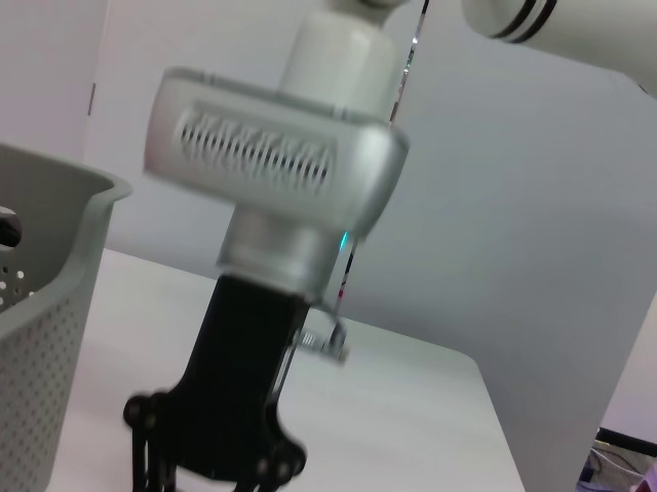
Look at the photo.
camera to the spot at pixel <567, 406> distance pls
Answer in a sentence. From where the picture was taken, the spot at pixel <567, 406> is about 86.8 cm away.
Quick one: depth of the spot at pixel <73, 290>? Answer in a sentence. The spot at pixel <73, 290> is at a depth of 28.3 cm.
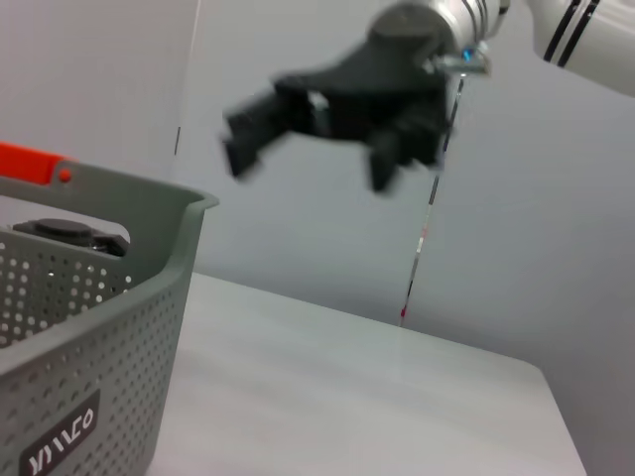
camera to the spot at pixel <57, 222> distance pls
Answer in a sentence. From where the picture was taken, the spot at pixel <57, 222> is about 54.2 cm away.
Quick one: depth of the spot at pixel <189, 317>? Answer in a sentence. The spot at pixel <189, 317> is at a depth of 71.8 cm.
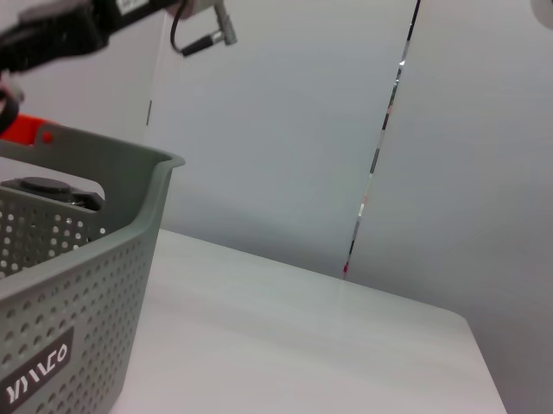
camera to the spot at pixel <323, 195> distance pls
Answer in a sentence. From where the picture was taken, the spot at pixel <323, 195> is about 89.8 cm away.
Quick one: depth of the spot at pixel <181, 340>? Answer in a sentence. The spot at pixel <181, 340> is at a depth of 52.8 cm.
